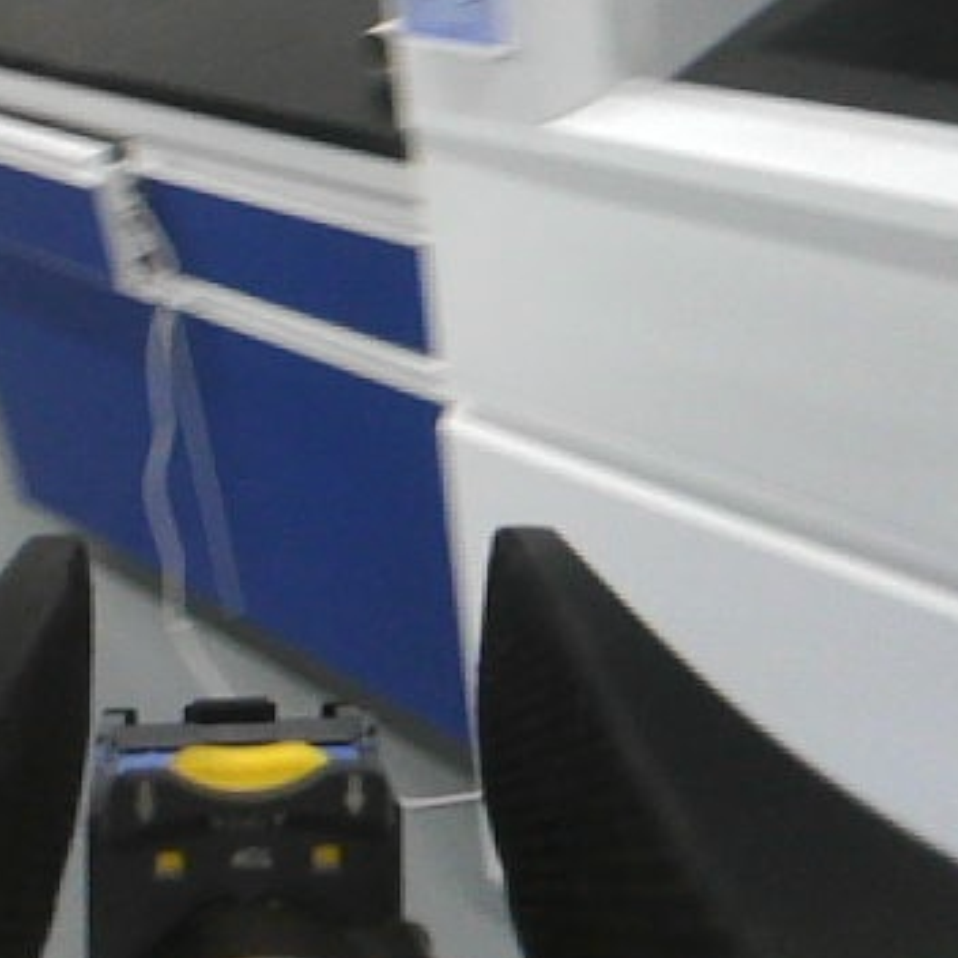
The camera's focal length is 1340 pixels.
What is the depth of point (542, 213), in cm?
76.2
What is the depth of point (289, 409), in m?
1.270
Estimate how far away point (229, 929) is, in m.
0.118
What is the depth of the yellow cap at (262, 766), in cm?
13.1
